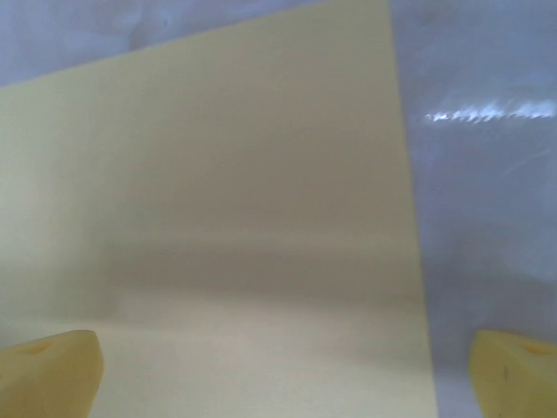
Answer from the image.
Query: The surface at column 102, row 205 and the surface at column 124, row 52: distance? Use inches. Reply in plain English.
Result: I get 1.6 in.
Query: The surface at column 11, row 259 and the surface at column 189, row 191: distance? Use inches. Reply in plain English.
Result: I get 2.4 in.
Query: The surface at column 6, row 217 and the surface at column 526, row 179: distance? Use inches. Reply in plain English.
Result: I get 5.3 in.
